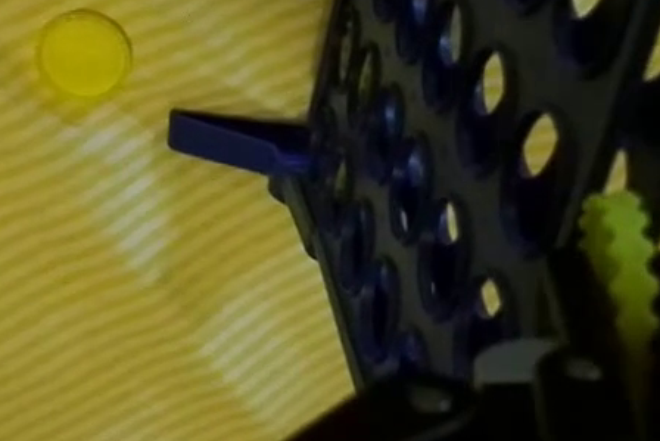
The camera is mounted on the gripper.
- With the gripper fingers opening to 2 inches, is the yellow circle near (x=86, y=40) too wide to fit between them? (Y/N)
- N
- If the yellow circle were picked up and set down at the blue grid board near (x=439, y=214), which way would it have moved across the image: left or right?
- right
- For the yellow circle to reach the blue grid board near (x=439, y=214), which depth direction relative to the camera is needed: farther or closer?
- closer
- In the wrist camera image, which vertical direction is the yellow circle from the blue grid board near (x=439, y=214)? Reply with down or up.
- up
